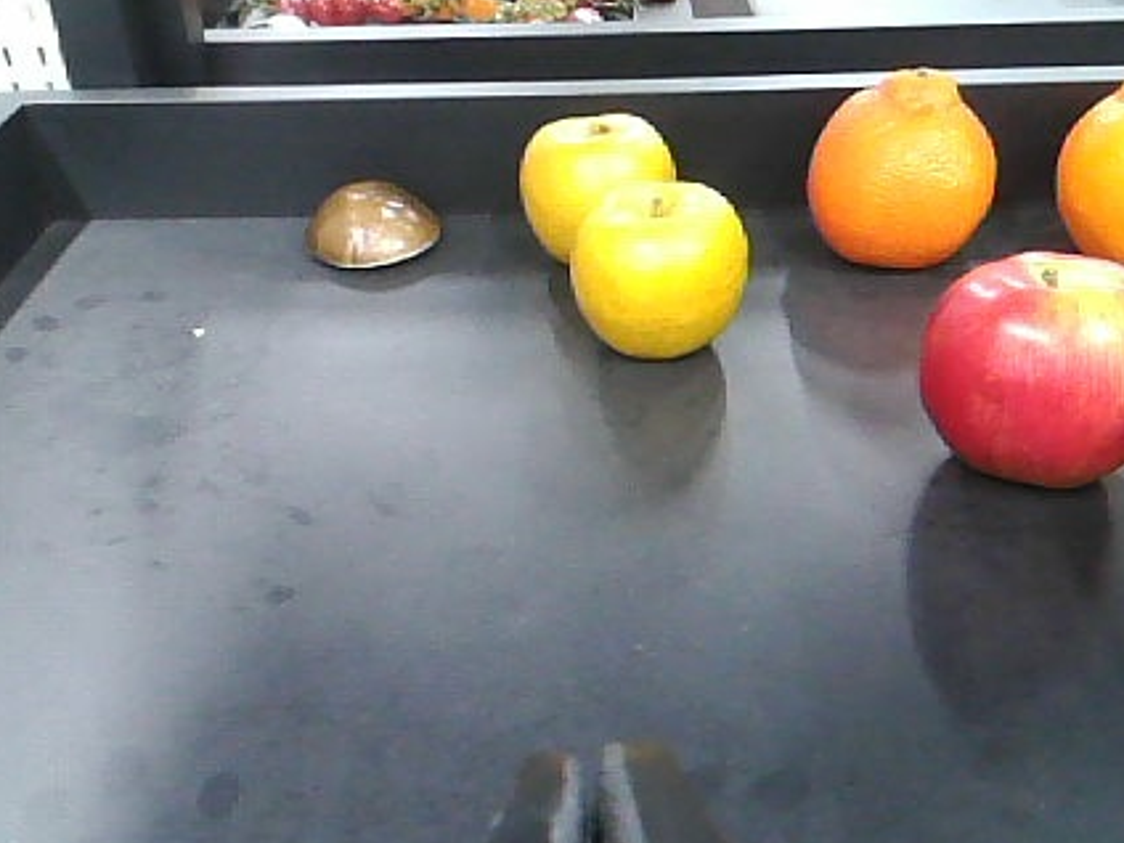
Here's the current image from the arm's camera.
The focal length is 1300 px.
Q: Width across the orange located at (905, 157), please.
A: Looks like 3.7 inches.
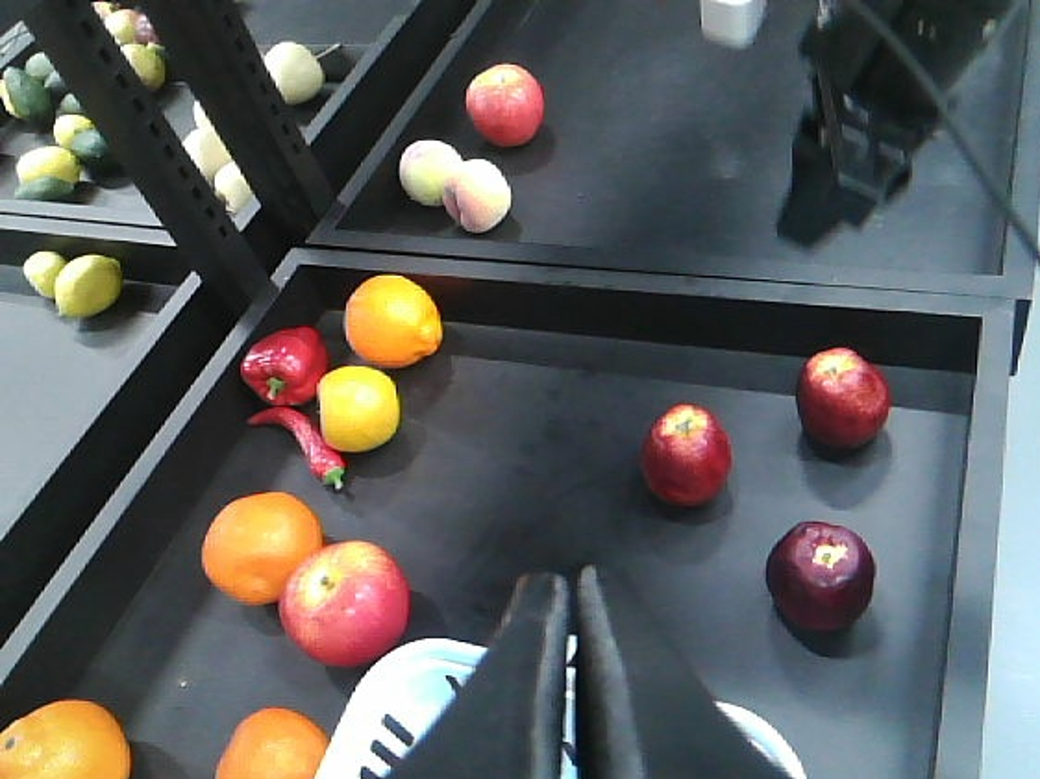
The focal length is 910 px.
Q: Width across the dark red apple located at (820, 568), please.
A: Looks like 2.9 inches.
